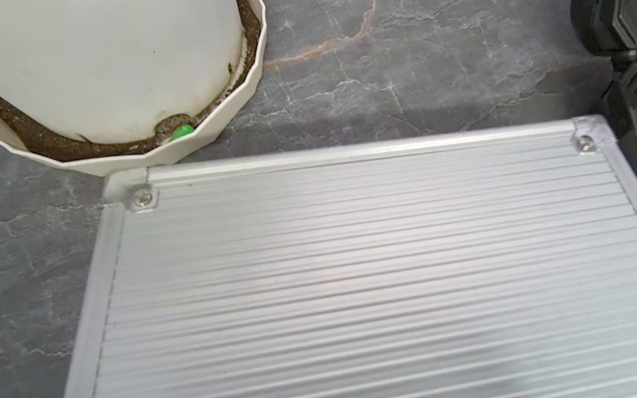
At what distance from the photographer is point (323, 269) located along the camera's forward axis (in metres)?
0.14

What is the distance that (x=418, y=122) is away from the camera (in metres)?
0.23

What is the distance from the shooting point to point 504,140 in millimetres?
152

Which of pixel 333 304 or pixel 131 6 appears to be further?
pixel 131 6

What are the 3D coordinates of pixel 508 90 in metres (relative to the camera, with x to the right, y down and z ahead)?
(0.125, -0.066, 0.237)

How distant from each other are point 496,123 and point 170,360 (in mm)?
210

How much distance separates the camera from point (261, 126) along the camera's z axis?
0.24 metres

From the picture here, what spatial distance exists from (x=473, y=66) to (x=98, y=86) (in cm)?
21.0

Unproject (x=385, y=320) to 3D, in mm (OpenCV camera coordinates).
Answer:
(26, 43, 137)

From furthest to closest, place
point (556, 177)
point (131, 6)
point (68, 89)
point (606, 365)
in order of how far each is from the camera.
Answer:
point (68, 89) > point (131, 6) > point (556, 177) > point (606, 365)

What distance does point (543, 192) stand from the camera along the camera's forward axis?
143 mm

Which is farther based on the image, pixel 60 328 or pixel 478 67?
pixel 478 67

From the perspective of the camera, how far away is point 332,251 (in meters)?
0.14

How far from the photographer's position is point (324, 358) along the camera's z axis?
0.14 metres

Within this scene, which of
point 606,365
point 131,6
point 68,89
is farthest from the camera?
point 68,89

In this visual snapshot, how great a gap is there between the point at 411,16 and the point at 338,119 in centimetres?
9.3

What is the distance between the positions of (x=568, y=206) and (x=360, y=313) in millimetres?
93

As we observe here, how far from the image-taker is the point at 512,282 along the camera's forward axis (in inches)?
5.30

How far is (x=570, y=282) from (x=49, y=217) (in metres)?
0.26

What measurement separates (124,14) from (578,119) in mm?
192

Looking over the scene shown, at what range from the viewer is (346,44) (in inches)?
10.11

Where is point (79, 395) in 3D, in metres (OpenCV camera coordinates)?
(-0.074, 0.059, 0.129)

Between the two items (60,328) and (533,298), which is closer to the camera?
(533,298)
